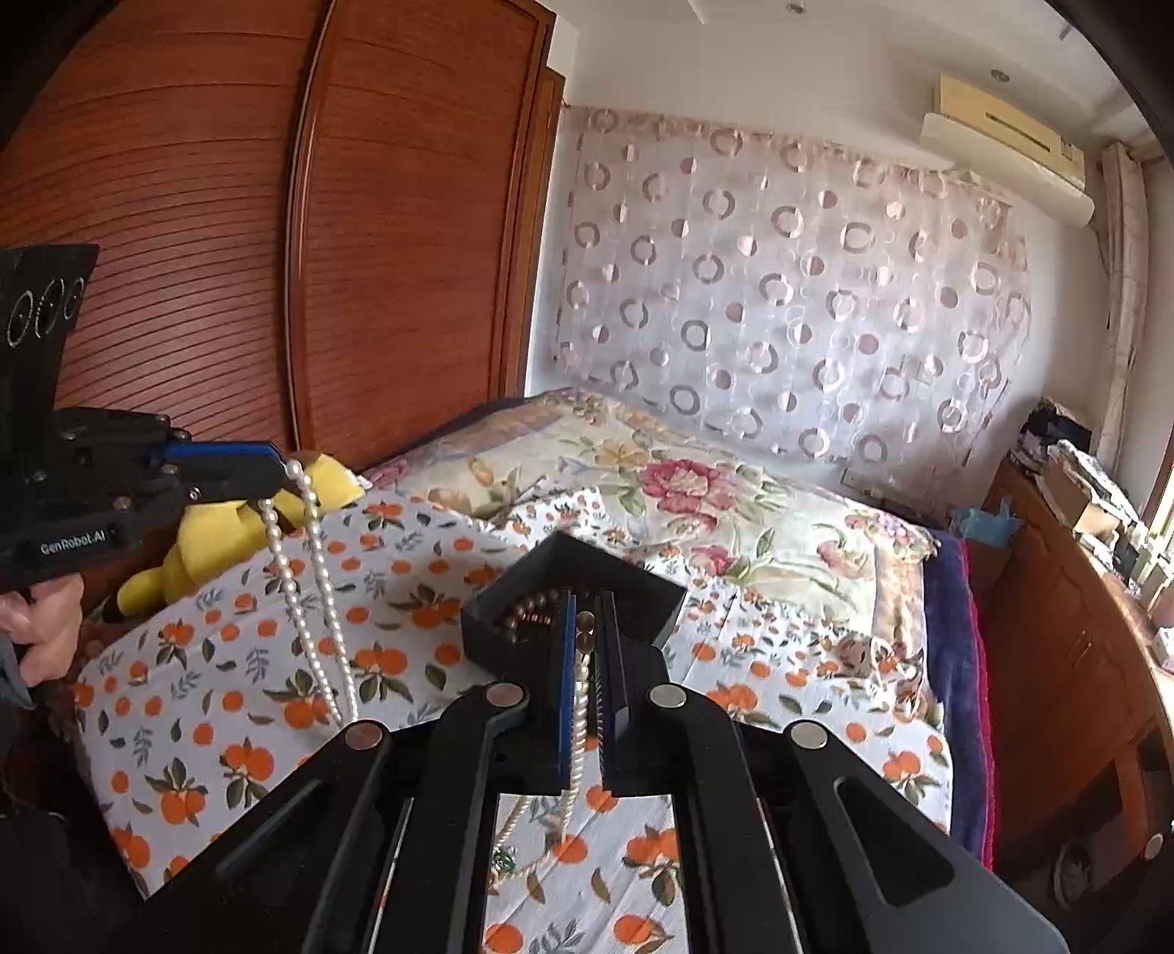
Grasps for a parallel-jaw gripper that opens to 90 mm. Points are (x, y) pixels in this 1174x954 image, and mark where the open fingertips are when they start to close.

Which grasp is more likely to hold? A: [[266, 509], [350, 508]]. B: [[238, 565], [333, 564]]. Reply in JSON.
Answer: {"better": "B", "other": "misses"}

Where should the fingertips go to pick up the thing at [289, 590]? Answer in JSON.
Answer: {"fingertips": [[261, 571], [302, 554]]}

